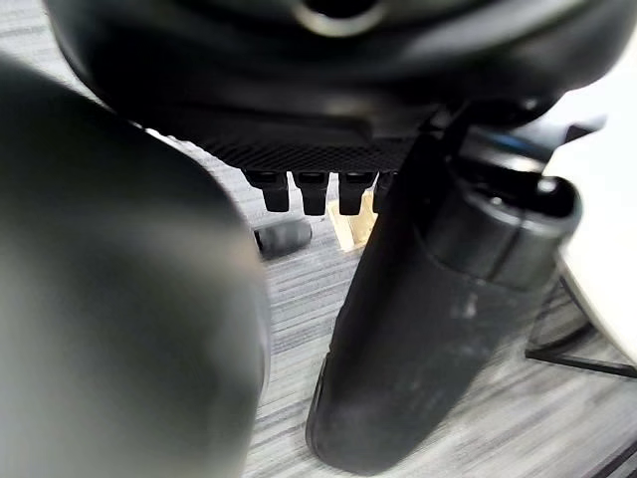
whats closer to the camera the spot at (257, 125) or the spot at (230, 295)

spot at (257, 125)

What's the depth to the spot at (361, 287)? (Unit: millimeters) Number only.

62

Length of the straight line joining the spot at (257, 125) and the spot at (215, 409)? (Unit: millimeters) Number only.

73

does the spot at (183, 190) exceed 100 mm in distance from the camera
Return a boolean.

false

